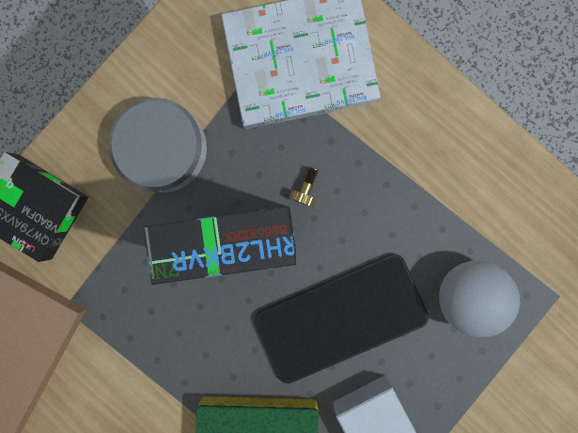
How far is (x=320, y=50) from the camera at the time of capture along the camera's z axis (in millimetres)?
489

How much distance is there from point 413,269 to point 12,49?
1.128 metres

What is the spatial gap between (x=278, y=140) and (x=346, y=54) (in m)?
0.100

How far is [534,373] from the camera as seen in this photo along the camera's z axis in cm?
51.3

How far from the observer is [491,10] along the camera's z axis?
1.213 meters

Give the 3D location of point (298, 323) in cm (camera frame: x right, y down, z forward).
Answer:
(0.9, 10.1, 50.6)

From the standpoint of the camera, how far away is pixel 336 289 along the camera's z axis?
505 mm

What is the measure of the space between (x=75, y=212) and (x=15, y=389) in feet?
0.567

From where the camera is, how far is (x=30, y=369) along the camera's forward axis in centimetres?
49.6

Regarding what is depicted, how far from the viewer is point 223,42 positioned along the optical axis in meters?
0.513

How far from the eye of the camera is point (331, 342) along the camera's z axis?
50.6 centimetres

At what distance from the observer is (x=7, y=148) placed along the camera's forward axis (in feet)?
4.032

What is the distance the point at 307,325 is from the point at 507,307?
174mm

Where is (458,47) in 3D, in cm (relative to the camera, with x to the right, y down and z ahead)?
(38.0, -38.0, 121.5)

